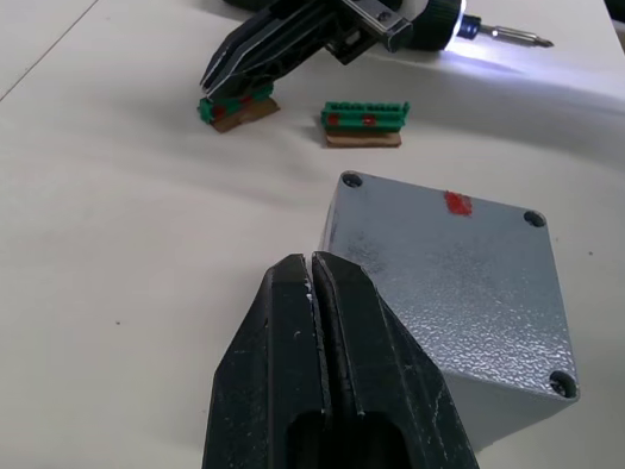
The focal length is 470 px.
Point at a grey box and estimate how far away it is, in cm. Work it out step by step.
Pixel: (461, 267)
Edge pixels: (393, 181), (565, 406)
Size in pixels = √((565 - 393)² + (406 - 181)²) = 283 px
Actual size ≈ 8.3 cm
Distance = focal length × actual size / size in pixels = 470 × 8.3 / 283 = 13.8 cm
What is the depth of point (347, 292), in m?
0.074
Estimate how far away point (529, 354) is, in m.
0.128
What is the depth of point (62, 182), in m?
0.223
